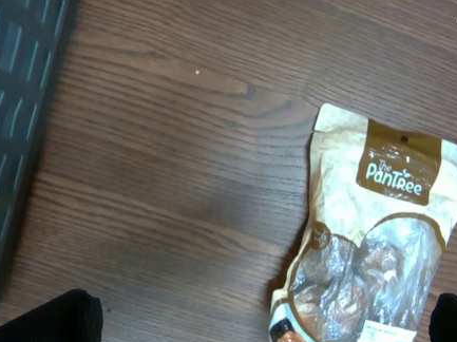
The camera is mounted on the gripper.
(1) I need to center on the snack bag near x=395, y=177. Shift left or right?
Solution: Confirmed: right.
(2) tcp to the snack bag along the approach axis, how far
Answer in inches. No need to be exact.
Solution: I'd say 8 inches.
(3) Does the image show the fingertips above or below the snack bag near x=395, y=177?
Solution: The fingertips appear below the snack bag near x=395, y=177 in the image.
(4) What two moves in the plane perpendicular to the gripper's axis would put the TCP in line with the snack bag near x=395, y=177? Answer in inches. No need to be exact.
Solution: You'd move 5 inches to the right and 2 inches down.
